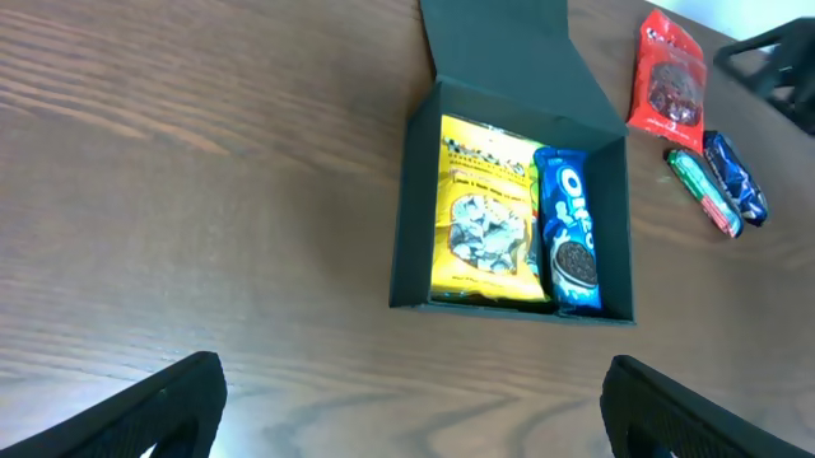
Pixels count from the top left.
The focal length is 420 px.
Suppose you drive the end effector forward by 10 cm. Would you still come up short of the Oreo packet @ column 567, row 234? Return JSON.
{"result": true}
Does the ray from the fingers go within 4.7 cm of the box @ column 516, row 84? Return JSON.
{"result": false}
L/R offset to the Oreo packet @ column 567, row 234 from the tips in centimetres? Return JSON. Use signs: + is right.
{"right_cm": 14.8}
Forward distance along the gripper's axis, fingertips to the box in centimetres? Return JSON.
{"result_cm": 32.3}
